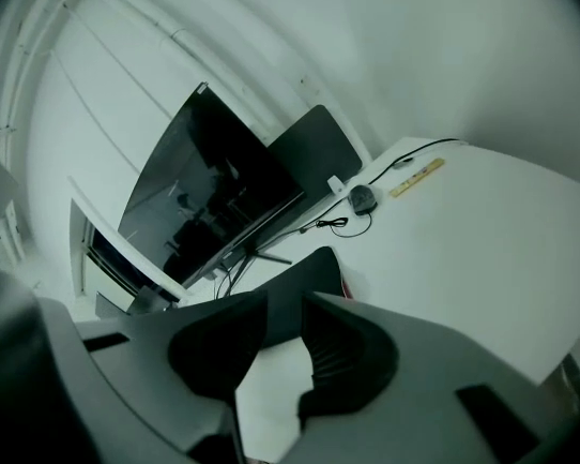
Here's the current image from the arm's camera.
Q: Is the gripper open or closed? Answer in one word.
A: Open
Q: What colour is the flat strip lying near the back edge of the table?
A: The flat strip is yellow.
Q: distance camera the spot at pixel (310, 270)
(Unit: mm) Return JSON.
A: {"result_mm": 367}
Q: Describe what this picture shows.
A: A tilted wide-angle view past a gripper's dark fingers shows a white table with a large dark screen, a black cable, a small dark rounded object and a yellow strip near a pale wall.
